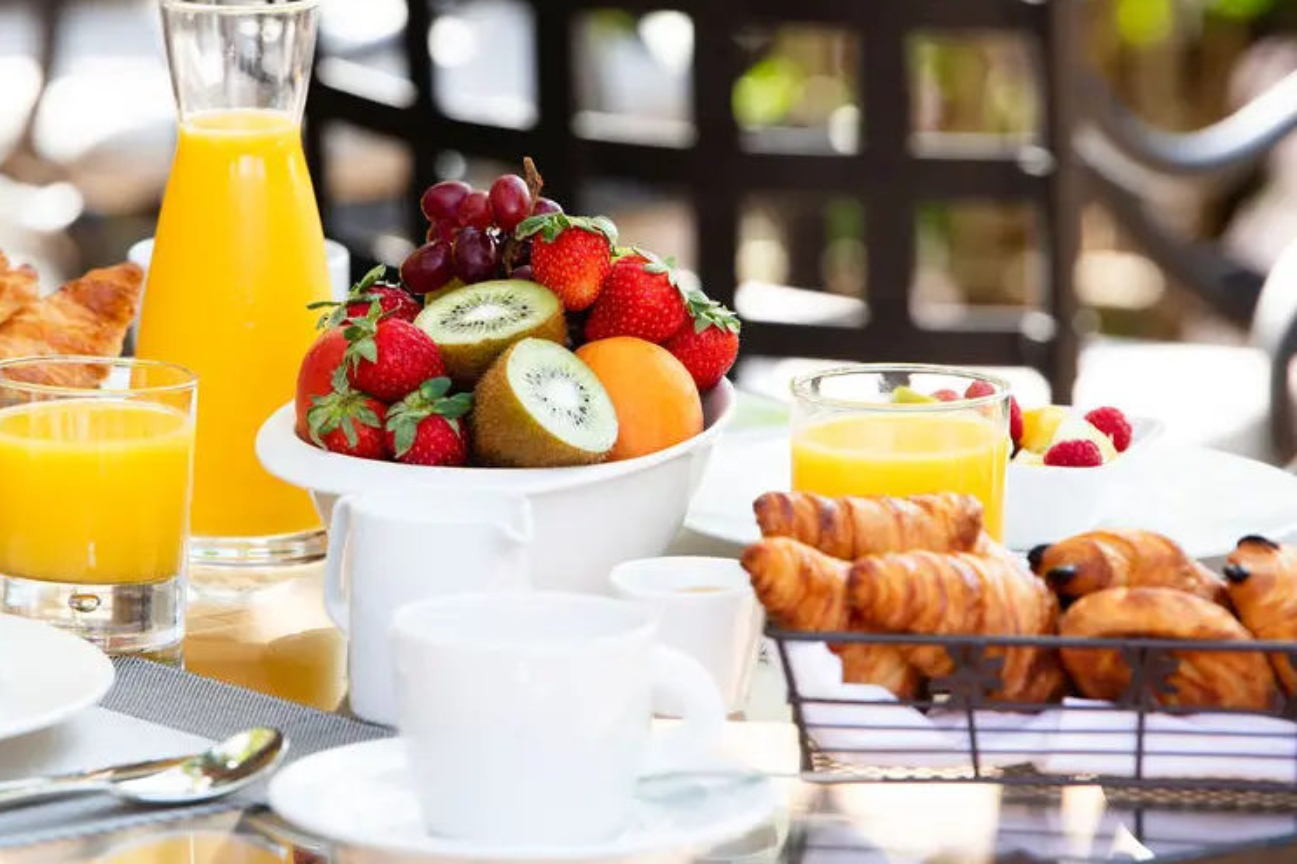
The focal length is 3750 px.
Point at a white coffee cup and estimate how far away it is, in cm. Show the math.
Position in the image: (538, 711)
Opposite edges: (398, 714), (720, 704)
Size in the image = √((720 - 398)² + (714 - 704)²) = 322 px
Actual size ≈ 9.6 cm
Distance from the camera = focal length × actual size / size in the image = 3750 × 9.6 / 322 = 111.8 cm
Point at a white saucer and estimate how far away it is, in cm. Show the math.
Position in the image: (397, 824)
Opposite edges: (267, 800), (772, 817)
Size in the image = √((772 - 267)² + (817 - 800)²) = 505 px
Actual size ≈ 15.3 cm
Distance from the camera = focal length × actual size / size in the image = 3750 × 15.3 / 505 = 113.6 cm
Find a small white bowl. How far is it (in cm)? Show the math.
Position in the image: (555, 498)
Opposite edges: (262, 461), (688, 508)
Size in the image = √((688 - 262)² + (508 - 461)²) = 429 px
Actual size ≈ 15.6 cm
Distance from the camera = focal length × actual size / size in the image = 3750 × 15.6 / 429 = 136.4 cm
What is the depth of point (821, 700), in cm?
121.6
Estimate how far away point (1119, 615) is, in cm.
122.3
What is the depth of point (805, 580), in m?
1.212
